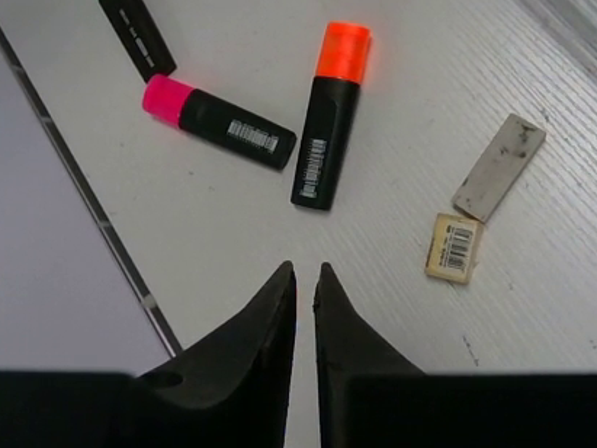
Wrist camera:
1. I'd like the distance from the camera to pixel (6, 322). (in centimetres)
~41.7 centimeters
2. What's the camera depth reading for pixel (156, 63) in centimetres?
~37.1 centimeters
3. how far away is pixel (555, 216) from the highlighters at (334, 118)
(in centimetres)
~12.7 centimeters
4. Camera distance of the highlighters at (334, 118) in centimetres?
~31.4 centimeters
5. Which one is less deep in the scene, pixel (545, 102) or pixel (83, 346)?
pixel (545, 102)
